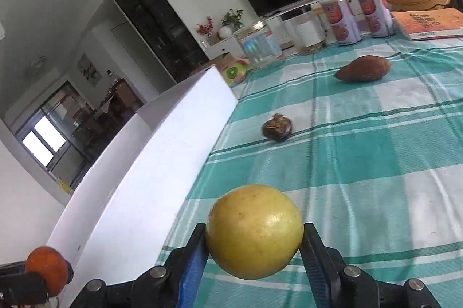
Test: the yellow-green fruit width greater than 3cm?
Yes
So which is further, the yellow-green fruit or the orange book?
The orange book, by depth.
